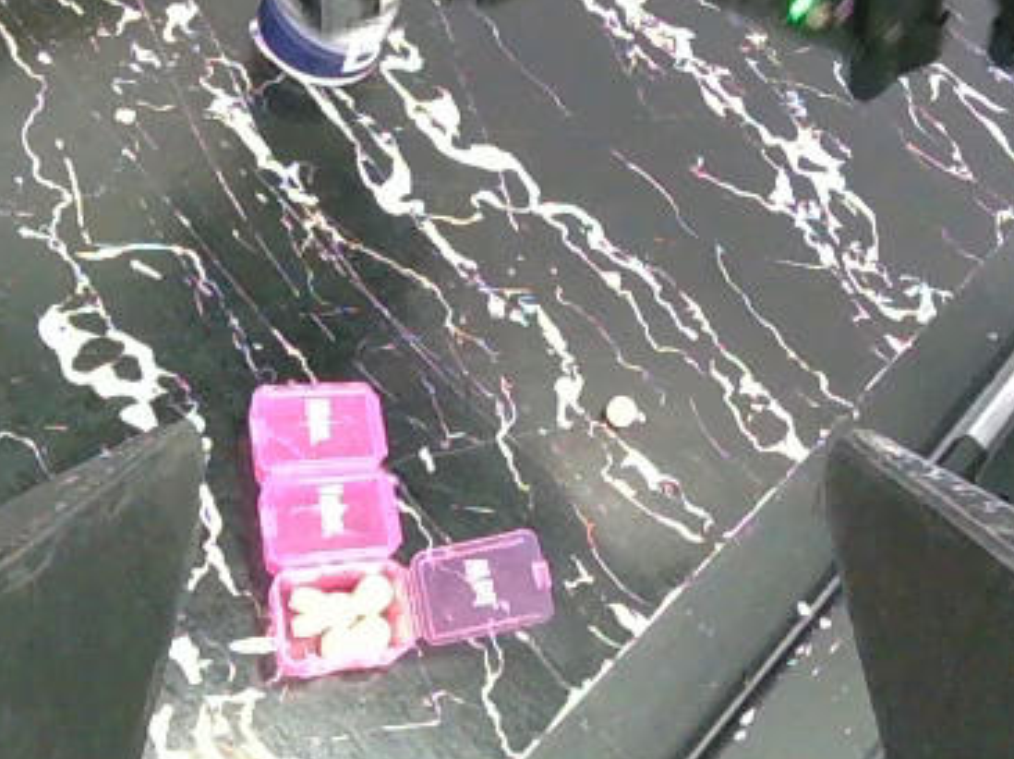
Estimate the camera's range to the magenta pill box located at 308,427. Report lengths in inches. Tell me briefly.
The magenta pill box located at 308,427 sits 13.0 inches from the camera.
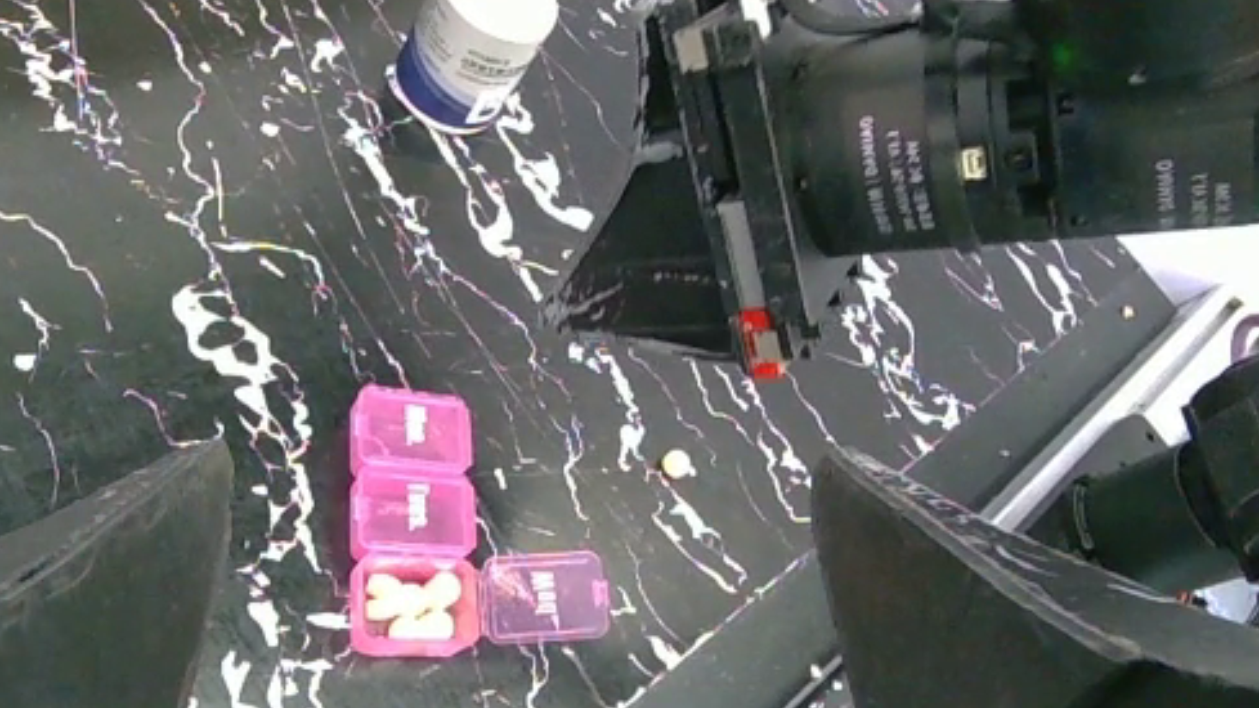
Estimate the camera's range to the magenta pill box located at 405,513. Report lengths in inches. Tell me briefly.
The magenta pill box located at 405,513 sits 12.6 inches from the camera.
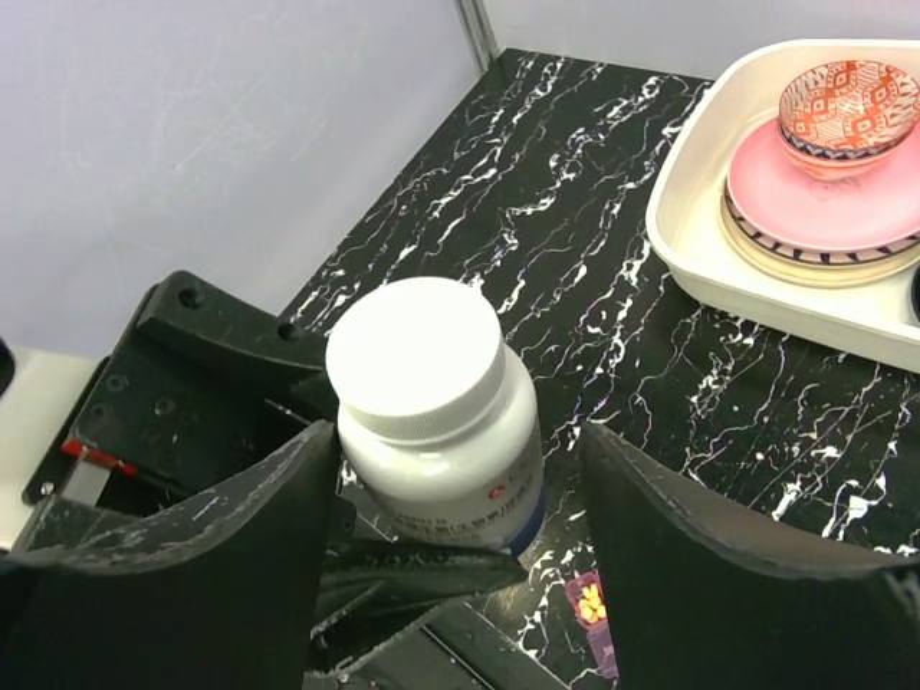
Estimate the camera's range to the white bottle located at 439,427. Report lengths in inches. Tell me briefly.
The white bottle located at 439,427 sits 4.7 inches from the camera.
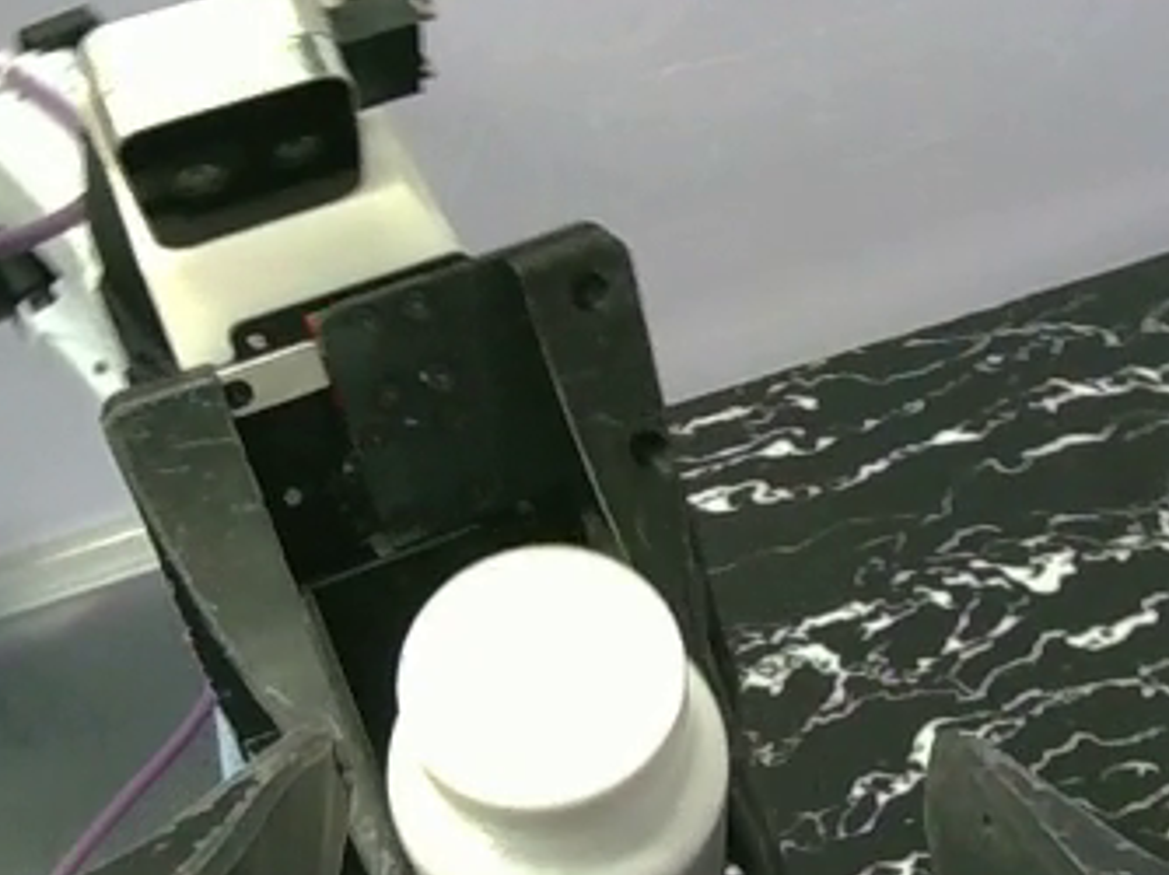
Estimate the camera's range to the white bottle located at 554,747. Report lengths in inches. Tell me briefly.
The white bottle located at 554,747 sits 6.9 inches from the camera.
